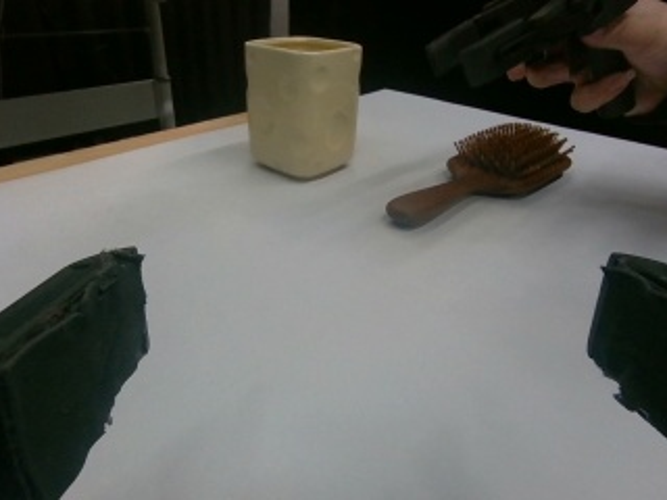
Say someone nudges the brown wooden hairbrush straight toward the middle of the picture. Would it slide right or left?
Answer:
left
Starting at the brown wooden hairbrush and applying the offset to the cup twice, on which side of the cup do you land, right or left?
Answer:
left
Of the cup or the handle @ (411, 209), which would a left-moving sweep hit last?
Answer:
the cup
